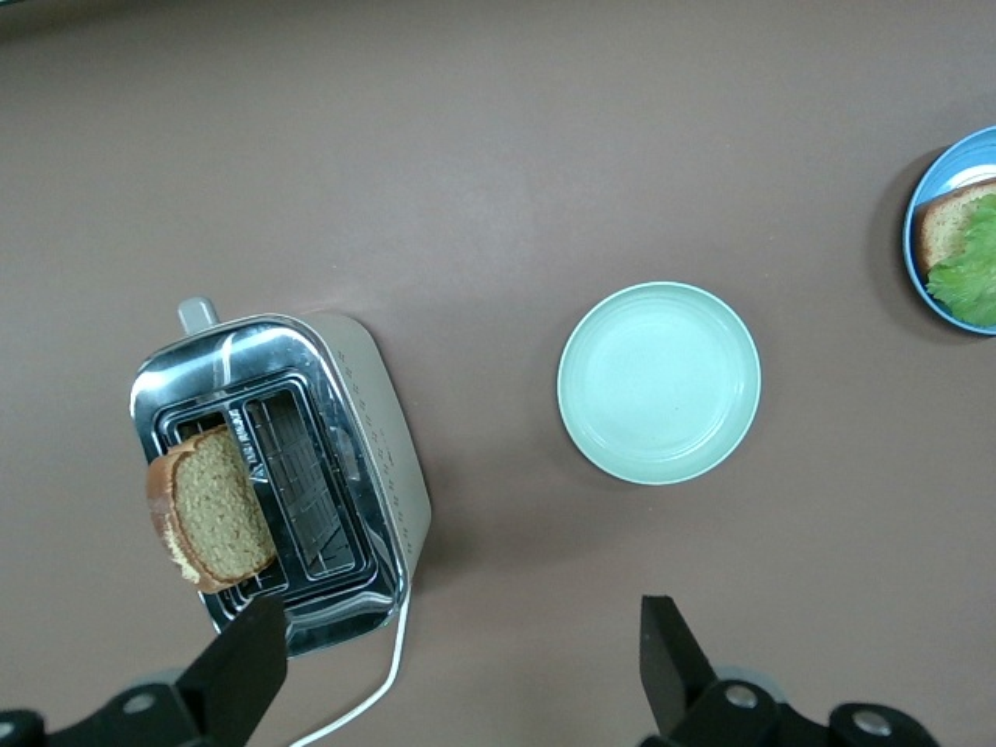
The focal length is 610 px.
How is the slice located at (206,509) positioned relative to the camera? Give its x, y, z in cm, where the axes are x right, y down, z forward.
(-20.0, 8.7, 40.4)

Compute the position of the toaster relative to the camera in cm. Axis convention: x right, y down, z forward.
(-14.2, 0.6, 42.2)

